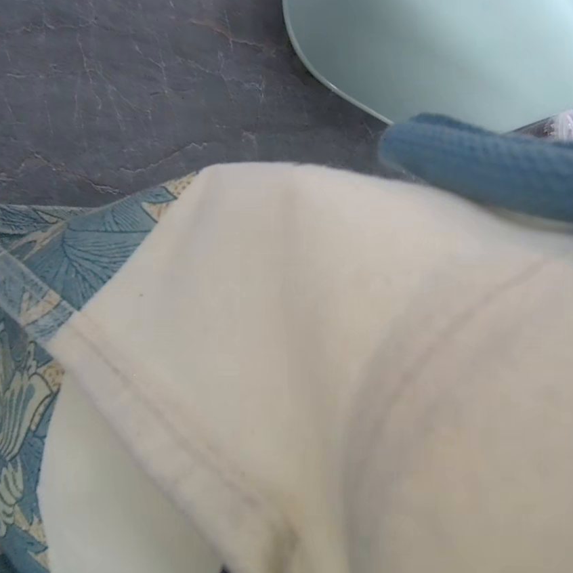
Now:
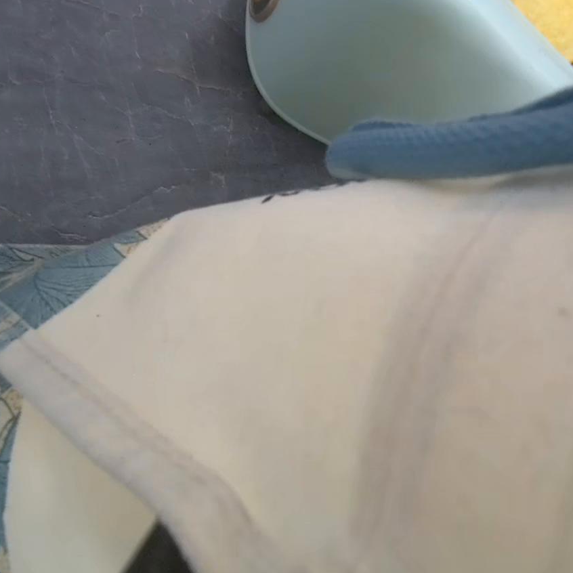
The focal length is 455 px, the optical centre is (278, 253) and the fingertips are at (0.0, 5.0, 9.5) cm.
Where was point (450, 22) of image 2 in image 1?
out of view
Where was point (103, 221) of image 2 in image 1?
[136, 174]
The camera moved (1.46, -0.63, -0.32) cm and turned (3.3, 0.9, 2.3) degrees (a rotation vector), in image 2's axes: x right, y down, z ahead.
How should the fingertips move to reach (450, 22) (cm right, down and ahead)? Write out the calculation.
Match in image 1: out of view, so can't triangulate
Depth by eye ≈ 24.8 cm
Right of the camera ≈ 9.3 cm
Down from the camera ≈ -11.8 cm
From the fingertips = (right, down, depth) - fingertips = (9.3, -11.8, 24.8) - (0.0, 5.0, 9.5) = (9.3, -16.8, 15.3) cm
Is that point where the fingertips would close? no
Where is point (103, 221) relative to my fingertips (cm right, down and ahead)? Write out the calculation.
Match in image 1: (136, 174)
Lens distortion: small
Corrected for the turn = (136, 174) rotated by (-3.3, -0.9, -2.3) degrees = (127, 206)
Shift in x = 127 - 103 = 24 px
Pixels from centre = 127 - 278 = -151 px
Depth = (focal length × move right - pixels from centre × move ahead) / shift = (455 × 1.46 - (-151) × (-0.32)) / 24 = (664.3 - 48.32) / 24 = 615.98 / 24 = 25.7 cm
Right of the camera = (x - centre x) × depth / focal length = (103 - 278) × 25.7 / 455 = -9.9 cm
Down from the camera = (y - centre y) × depth / focal length = (221 - 253) × 25.7 / 455 = -1.8 cm
From the fingertips = (right, down, depth) - fingertips = (-9.9, -1.8, 25.7) - (0.0, 5.0, 9.5) = (-9.9, -6.8, 16.2) cm
Is that point where the fingertips would close? no
